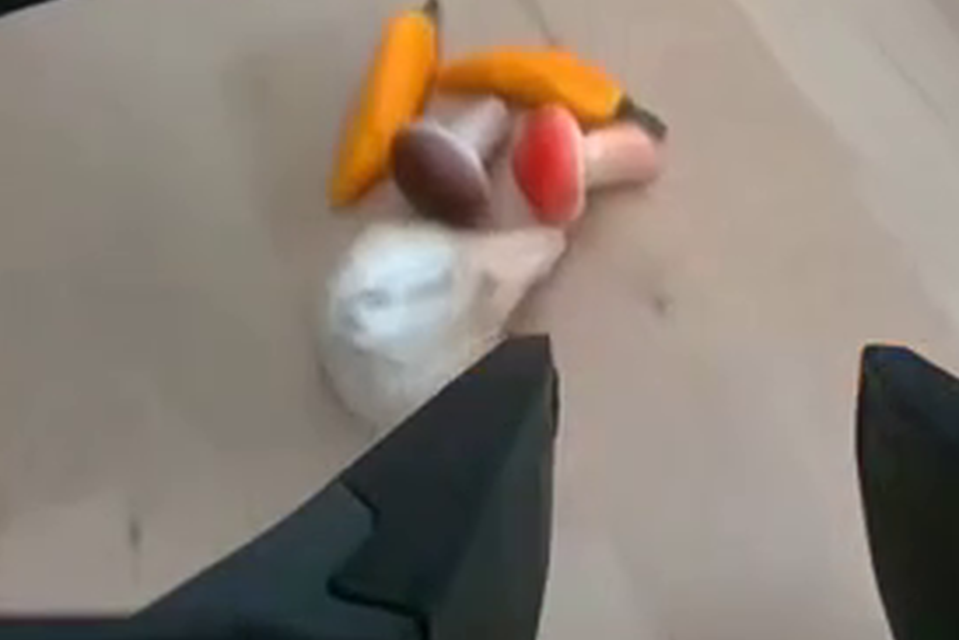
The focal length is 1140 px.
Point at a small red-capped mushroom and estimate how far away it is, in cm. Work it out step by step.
Location: (572, 162)
Endpoints: (521, 184), (634, 122)
Size in the image = sqrt((634 - 521)^2 + (184 - 122)^2) = 129 px
Real size ≈ 3.3 cm
Depth = focal length * real size / size in the image = 1140 * 3.3 / 129 = 29.2 cm
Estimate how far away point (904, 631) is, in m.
0.092
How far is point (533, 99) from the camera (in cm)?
30.0
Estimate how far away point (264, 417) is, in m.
0.281
